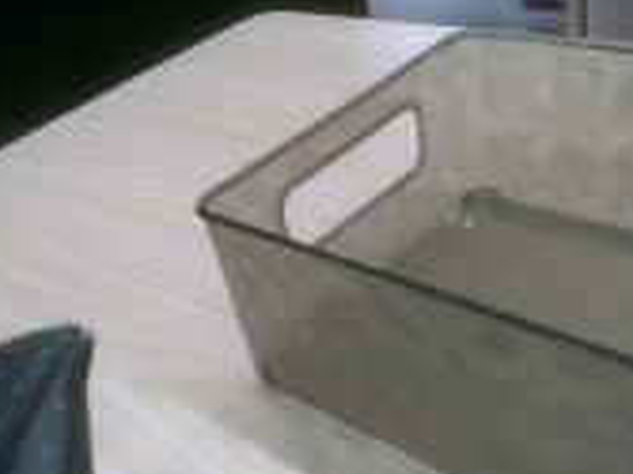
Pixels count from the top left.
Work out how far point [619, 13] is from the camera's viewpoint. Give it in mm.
Close to 1723 mm.
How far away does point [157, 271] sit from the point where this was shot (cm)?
Roughly 38.6 cm from the viewpoint.
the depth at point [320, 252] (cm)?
I'd say 23.0 cm.
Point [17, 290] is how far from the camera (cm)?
It's roughly 39.6 cm from the lens.
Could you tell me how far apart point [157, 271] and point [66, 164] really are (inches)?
That's roughly 6.2 in.
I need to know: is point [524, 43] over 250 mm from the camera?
yes
